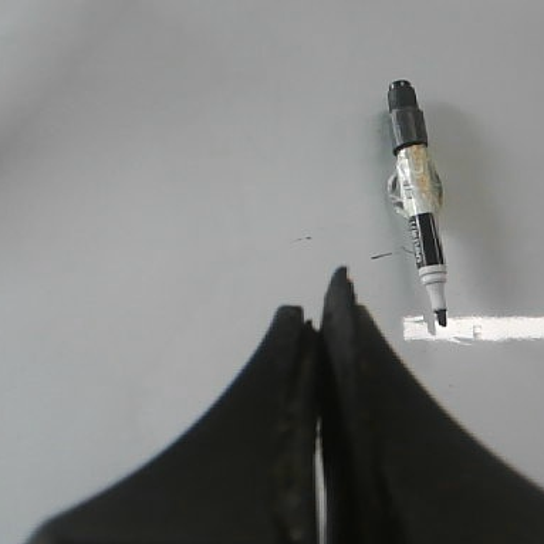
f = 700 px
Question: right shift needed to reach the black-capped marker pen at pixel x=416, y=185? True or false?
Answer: True.

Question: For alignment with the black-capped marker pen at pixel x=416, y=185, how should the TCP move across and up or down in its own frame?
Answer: Right 52 mm; down 51 mm.

